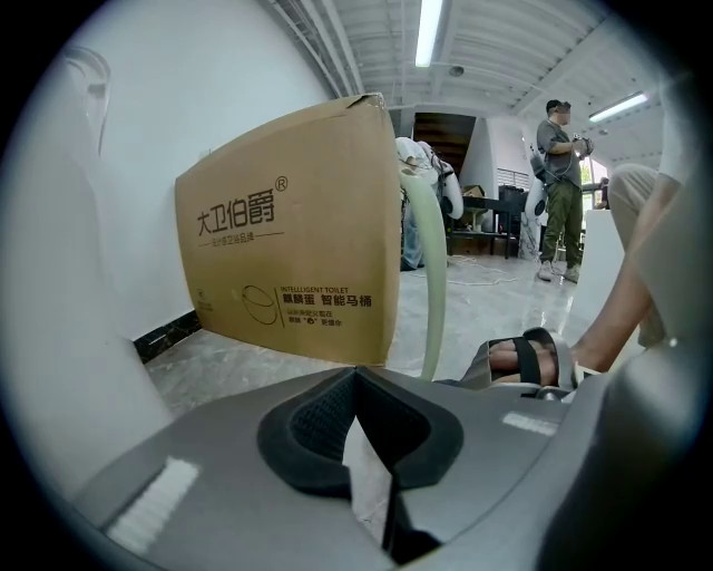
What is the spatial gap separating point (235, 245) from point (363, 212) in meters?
0.357

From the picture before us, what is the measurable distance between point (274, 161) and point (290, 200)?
0.348ft

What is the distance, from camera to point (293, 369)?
421 mm

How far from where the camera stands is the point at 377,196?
1.013 ft

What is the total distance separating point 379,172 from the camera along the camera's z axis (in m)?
0.294

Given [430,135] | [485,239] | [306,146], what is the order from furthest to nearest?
[430,135], [485,239], [306,146]

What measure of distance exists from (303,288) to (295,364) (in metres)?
0.230

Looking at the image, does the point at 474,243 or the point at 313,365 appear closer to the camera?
the point at 313,365

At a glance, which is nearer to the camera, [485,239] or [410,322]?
[410,322]

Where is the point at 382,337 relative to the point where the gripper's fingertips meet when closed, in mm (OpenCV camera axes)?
(57, 81, 300)

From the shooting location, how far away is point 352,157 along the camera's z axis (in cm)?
28.9

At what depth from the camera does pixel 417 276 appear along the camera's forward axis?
4.198 ft

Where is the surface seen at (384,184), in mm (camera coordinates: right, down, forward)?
(56, -198, 302)

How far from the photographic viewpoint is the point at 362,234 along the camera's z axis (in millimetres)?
336

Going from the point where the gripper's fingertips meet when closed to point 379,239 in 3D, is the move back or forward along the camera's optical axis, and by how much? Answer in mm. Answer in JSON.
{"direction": "forward", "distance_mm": 225}

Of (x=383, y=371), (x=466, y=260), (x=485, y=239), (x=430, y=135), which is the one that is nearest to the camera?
(x=383, y=371)

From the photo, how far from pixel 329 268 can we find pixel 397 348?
1.088 ft

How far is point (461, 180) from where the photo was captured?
3273 millimetres

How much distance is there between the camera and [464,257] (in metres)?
2.124

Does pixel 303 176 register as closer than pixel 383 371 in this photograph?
No

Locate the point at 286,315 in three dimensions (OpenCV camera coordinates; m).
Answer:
(-0.189, 0.084, 0.433)

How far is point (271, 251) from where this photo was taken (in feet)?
1.249

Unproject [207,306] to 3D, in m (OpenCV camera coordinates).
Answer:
(-0.579, 0.085, 0.526)

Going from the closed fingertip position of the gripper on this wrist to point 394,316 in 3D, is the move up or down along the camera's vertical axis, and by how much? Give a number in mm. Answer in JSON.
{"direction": "down", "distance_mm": 41}

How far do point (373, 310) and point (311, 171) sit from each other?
336 millimetres

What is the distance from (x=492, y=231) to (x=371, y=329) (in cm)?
313.3

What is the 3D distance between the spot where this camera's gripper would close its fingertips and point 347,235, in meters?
0.278
